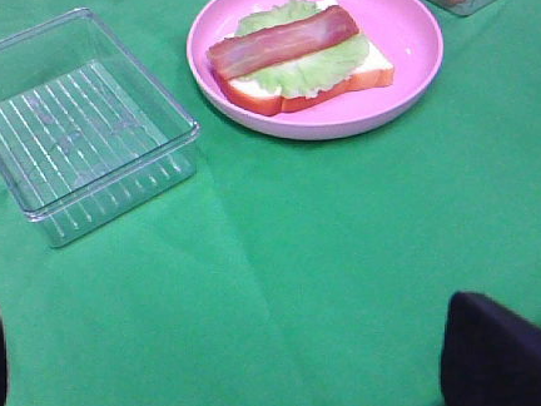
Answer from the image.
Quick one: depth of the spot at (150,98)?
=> 48.0 cm
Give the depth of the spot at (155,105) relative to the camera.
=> 47.6 cm
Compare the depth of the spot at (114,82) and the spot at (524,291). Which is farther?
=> the spot at (114,82)
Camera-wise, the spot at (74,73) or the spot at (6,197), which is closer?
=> the spot at (6,197)
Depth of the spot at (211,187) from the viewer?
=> 46.1 cm
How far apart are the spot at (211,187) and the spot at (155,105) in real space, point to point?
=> 8.0 cm
